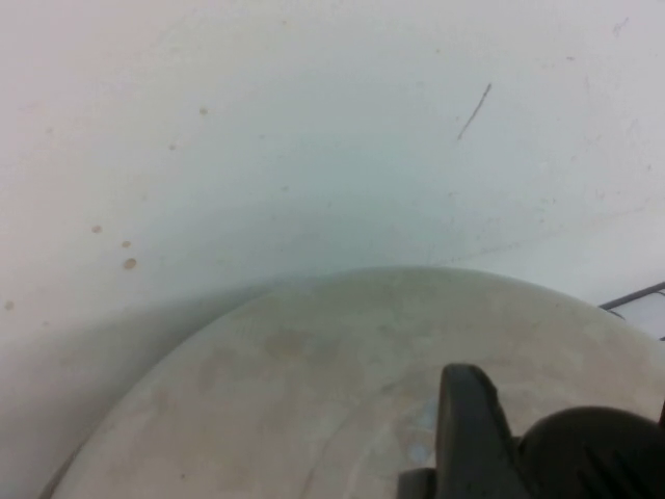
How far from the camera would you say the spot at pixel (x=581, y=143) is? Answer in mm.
293

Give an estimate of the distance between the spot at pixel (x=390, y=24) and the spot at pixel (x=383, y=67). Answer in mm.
14

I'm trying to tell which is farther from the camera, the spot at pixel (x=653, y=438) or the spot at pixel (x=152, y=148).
spot at pixel (x=152, y=148)

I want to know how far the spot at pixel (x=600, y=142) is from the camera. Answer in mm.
298

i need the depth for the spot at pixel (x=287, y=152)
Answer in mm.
217

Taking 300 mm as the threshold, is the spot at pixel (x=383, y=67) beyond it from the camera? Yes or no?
No

